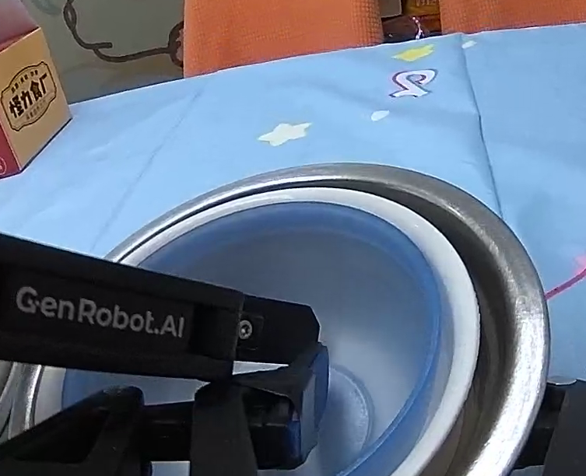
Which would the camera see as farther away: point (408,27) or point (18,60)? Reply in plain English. Point (408,27) is further.
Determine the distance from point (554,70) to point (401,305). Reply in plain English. My estimate is 33.5 centimeters.
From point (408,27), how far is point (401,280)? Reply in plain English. It's about 110.4 centimeters.
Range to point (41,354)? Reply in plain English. 8.0 centimeters.
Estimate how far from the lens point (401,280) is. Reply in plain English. The camera is 13.8 centimeters from point (401,280).
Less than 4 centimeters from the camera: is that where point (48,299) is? no
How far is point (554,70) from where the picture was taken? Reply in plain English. Close to 39.3 centimeters.
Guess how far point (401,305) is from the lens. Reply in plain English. Roughly 14.1 centimeters.
